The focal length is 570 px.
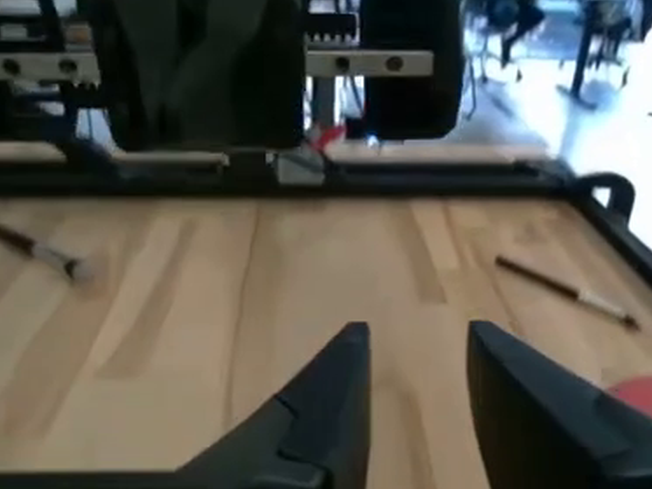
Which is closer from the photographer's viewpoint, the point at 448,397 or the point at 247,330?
the point at 448,397

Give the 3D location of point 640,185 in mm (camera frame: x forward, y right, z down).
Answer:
(2831, 1641, -306)

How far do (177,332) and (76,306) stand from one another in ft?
0.29

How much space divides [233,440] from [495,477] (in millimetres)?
45

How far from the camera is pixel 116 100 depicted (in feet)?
0.65

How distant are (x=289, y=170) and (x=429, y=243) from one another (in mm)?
182

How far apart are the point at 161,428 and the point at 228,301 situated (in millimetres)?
134

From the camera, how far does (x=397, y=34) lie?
0.21 m

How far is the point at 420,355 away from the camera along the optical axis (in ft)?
1.31

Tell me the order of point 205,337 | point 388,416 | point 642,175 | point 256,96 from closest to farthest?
point 256,96, point 388,416, point 205,337, point 642,175

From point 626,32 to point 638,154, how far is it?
1738 mm

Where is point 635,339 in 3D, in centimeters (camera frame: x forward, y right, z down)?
(41.0, 23.4, 7.2)

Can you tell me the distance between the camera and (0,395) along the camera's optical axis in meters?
0.37

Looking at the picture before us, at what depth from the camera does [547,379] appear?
7.7 cm

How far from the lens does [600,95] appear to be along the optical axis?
14.146 ft

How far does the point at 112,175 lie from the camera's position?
62.2 cm

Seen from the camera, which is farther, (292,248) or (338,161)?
(338,161)

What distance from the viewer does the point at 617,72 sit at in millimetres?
4471

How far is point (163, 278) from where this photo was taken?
19.13 inches

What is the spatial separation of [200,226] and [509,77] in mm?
4616

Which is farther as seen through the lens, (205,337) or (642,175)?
(642,175)

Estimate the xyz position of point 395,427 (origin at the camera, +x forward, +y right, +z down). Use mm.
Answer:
(340, 43, 110)

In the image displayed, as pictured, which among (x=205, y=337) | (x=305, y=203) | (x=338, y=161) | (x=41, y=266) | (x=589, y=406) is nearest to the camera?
(x=589, y=406)
